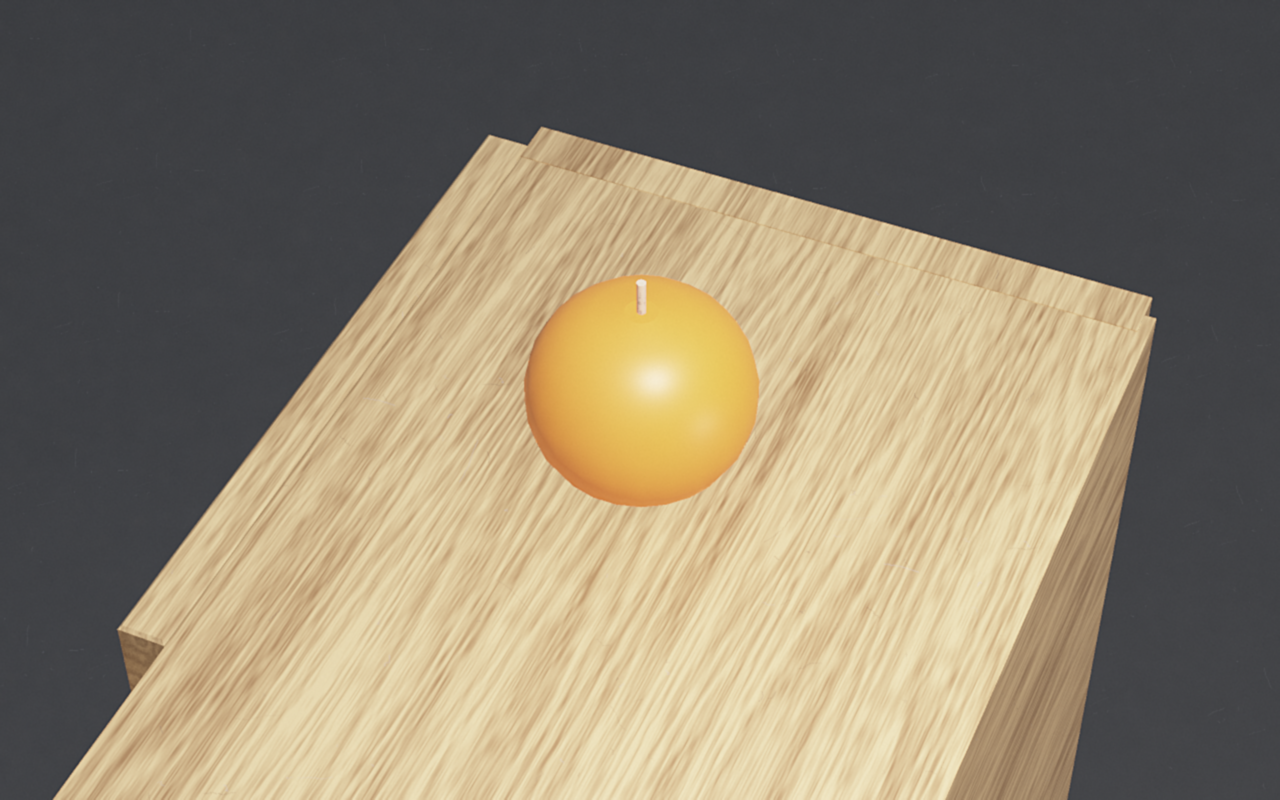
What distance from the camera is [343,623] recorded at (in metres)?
0.698

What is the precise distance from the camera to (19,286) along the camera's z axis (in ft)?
8.359

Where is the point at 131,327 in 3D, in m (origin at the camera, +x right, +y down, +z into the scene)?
(-0.480, -0.068, 2.507)

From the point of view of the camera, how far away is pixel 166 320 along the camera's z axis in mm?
2514

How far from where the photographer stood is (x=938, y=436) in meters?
0.746

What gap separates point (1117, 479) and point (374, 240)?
184.2 cm

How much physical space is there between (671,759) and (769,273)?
0.183m

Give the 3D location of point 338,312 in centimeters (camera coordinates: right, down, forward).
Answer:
(-28.6, -8.3, 252.1)

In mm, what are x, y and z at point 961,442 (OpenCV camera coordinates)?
(90, 12, 744)

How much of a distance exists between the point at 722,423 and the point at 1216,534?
5.566 ft

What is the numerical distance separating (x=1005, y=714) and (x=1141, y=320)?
5.22 inches

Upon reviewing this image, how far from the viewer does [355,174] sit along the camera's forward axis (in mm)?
2664

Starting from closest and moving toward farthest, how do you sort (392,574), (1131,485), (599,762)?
(599,762) → (392,574) → (1131,485)

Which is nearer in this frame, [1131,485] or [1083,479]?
[1083,479]

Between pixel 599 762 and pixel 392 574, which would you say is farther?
pixel 392 574

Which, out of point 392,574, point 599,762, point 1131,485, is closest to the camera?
point 599,762

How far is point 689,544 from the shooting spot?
2.352 ft

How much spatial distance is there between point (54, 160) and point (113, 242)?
146 mm

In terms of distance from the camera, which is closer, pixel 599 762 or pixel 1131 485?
pixel 599 762

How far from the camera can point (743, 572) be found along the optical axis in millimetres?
710

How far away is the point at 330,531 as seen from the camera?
28.37 inches

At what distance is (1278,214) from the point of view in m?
2.618

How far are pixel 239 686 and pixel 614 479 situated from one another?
4.35 inches
